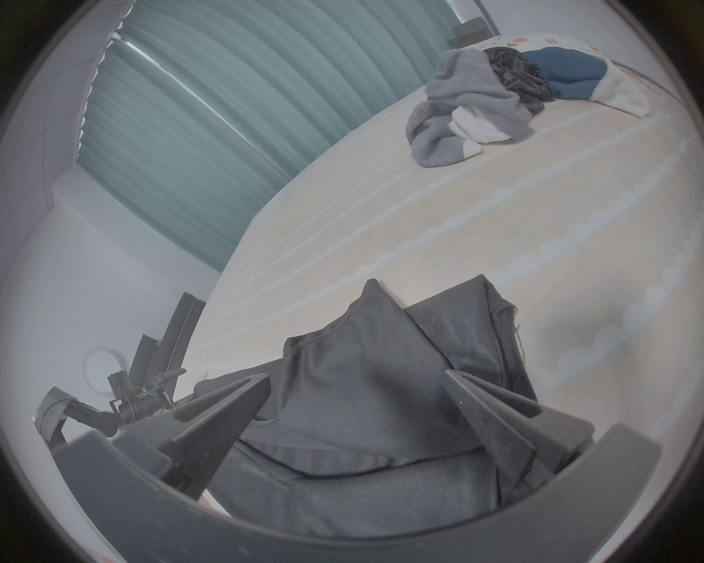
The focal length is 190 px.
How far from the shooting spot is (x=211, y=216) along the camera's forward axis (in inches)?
64.72

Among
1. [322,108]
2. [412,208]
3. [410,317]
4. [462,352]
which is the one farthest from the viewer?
[322,108]

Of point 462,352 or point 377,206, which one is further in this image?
point 377,206

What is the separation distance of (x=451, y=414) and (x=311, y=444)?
12.4 centimetres

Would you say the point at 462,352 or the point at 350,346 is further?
the point at 350,346

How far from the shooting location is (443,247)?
16.9cm

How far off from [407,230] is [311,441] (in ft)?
0.78

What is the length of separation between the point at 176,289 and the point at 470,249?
2640mm

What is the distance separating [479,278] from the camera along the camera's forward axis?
0.12m

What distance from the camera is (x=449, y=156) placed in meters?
0.22

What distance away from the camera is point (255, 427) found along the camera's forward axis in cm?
18.5

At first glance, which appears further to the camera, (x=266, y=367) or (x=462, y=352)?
(x=266, y=367)

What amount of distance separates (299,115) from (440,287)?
1.50 meters

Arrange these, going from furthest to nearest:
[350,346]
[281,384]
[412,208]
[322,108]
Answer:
[322,108] > [412,208] > [281,384] > [350,346]

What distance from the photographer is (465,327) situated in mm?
115

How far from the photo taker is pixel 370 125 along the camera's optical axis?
735 millimetres

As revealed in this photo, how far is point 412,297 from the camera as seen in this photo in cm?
16.4

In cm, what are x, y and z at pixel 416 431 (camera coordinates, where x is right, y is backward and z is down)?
(4.2, -9.9, 9.6)

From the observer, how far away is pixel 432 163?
23.8 centimetres

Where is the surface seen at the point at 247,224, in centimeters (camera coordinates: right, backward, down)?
(-107.9, -177.3, -59.5)

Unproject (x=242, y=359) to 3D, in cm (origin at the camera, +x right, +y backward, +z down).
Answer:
(-19.8, -30.2, 14.2)

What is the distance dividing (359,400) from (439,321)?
8.8cm

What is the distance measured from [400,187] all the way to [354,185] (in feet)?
0.49
